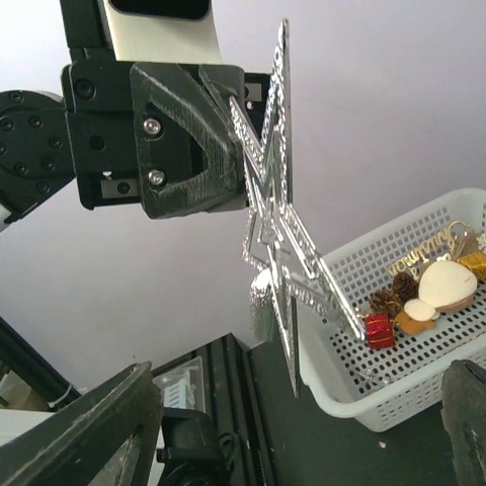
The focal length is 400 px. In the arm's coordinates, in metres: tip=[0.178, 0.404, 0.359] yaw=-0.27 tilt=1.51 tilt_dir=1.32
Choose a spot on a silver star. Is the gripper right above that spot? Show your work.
Silver star: pixel (282, 253)
Spot straight below the gripper: below the picture
Offset right in the picture ≈ 0.007 m
Offset up in the picture ≈ 0.013 m
Picture right, in the arm's axes = (cos(yaw), sin(yaw)) = (cos(-0.27), sin(-0.27)) = (0.964, -0.267)
Picture up, in the arm's axes = (-sin(yaw), cos(yaw)) = (0.267, 0.964)
Move = offset right × picture right + offset up × picture up = 0.007 × (0.964, -0.267) + 0.013 × (0.267, 0.964) = (0.010, 0.011) m
Target = tip + move = (0.178, 0.404) + (0.010, 0.011) = (0.188, 0.415) m
Distance to move = √(0.010² + 0.011²) = 0.015 m
Lined up (within 0.02 m)? 0.015 < 0.02, so yes
